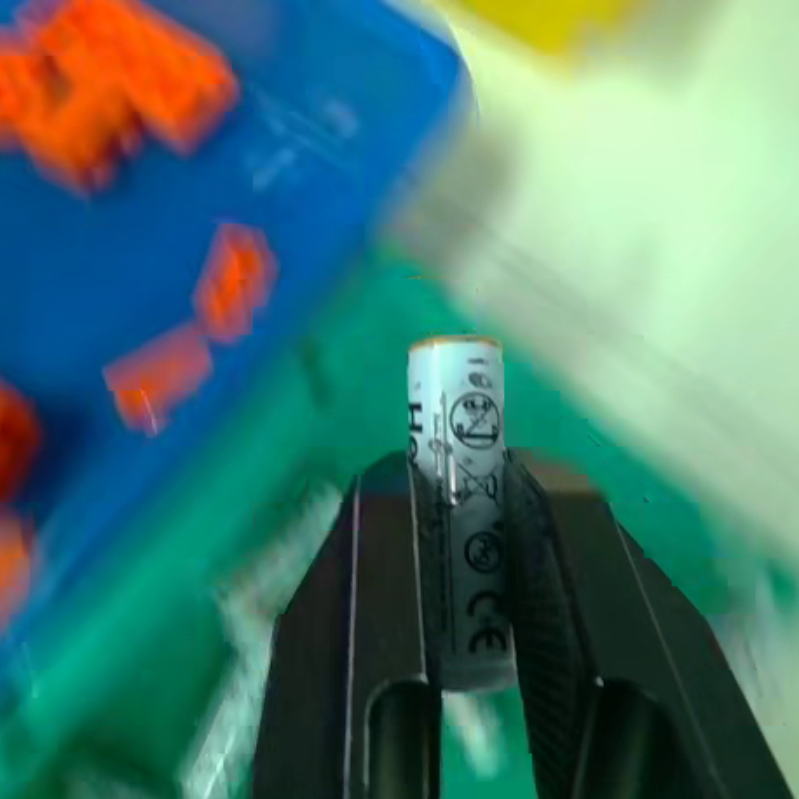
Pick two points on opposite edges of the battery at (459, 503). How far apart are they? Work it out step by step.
True size ≈ 4.6 cm
Edge pixels: (453, 336), (466, 690)
Size in pixels = √((466 − 453)² + (690 − 336)²) = 354 px
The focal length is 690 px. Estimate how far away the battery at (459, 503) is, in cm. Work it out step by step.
Depth = focal length × true size ÷ size in pixels = 690 × 4.6 ÷ 354 = 9.0 cm
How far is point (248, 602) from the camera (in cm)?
18.6
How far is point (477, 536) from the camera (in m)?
0.088
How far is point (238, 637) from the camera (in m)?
0.185
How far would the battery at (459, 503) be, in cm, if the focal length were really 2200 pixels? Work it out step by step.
Depth = focal length × true size ÷ size in pixels = 2200 × 4.6 ÷ 354 = 28.6 cm
